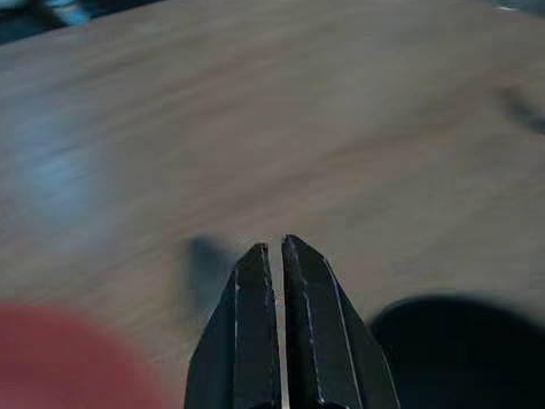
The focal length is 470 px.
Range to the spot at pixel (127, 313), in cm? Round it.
25 centimeters
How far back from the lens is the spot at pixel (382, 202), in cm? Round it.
31 centimeters
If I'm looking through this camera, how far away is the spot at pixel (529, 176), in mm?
331 millimeters
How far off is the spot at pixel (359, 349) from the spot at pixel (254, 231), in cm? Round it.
22 centimeters
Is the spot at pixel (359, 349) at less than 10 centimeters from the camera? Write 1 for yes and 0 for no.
1
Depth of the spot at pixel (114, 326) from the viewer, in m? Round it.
0.24 meters
